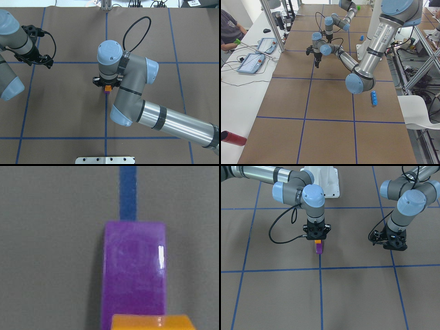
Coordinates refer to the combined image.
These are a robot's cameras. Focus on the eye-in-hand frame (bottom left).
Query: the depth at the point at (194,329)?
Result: ~14.0 centimeters
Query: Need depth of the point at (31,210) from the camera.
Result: ~20.8 centimeters
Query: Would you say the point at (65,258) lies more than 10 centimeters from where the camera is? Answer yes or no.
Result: Yes
